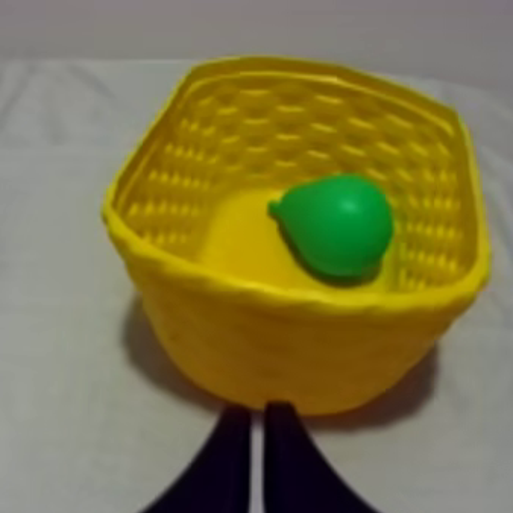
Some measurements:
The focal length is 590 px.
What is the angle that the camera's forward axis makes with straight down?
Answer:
47 deg
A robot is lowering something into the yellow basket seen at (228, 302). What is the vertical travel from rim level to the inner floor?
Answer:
9.9 centimeters
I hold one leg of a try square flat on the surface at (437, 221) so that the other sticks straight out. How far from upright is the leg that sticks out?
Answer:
78 deg
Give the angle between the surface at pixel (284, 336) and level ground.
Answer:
85 deg
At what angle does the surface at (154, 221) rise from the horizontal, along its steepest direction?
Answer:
77 deg
